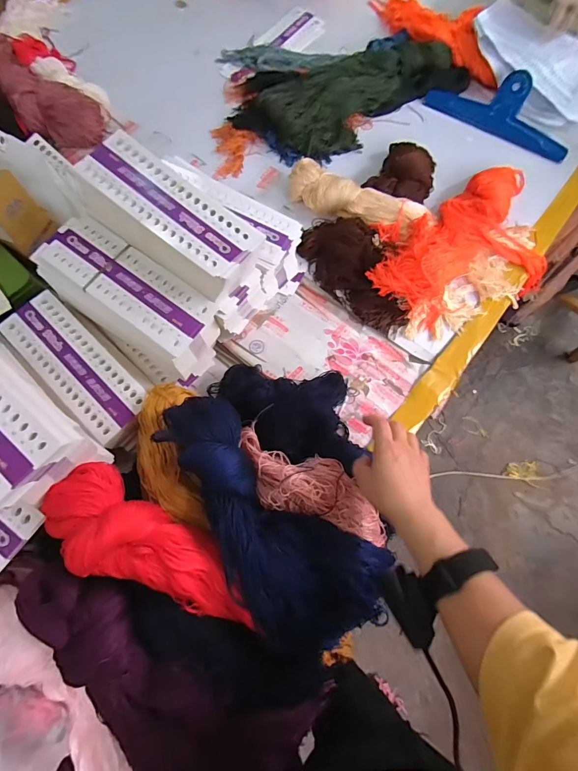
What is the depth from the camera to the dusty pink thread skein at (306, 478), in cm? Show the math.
Opposite edges: (244, 427), (385, 545)
Real span parallel to the image plane ≈ 23.0 cm
Span in pixels = √((385 − 244)² + (545 − 427)²) = 184 px
Focal length ≈ 380 px
Depth = focal length × real span ÷ span in pixels = 380 × 23.0 ÷ 184 = 47.5 cm
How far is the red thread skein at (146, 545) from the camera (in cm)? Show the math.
Opposite edges: (59, 481), (253, 628)
Real span parallel to the image plane ≈ 25.5 cm
Span in pixels = √((253 − 59)² + (628 − 481)²) = 243 px
Depth = focal length × real span ÷ span in pixels = 380 × 25.5 ÷ 243 = 39.9 cm
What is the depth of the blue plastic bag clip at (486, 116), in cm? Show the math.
Opposite edges: (429, 92), (567, 152)
Real span parallel to the image plane ≈ 30.3 cm
Span in pixels = √((567 − 429)² + (152 − 92)²) = 150 px
Depth = focal length × real span ÷ span in pixels = 380 × 30.3 ÷ 150 = 76.8 cm
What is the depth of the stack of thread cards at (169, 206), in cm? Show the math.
Opposite edges: (84, 157), (245, 276)
Real span parallel to the image plane ≈ 26.4 cm
Span in pixels = √((245 − 84)² + (276 − 157)²) = 200 px
Depth = focal length × real span ÷ span in pixels = 380 × 26.4 ÷ 200 = 50.2 cm
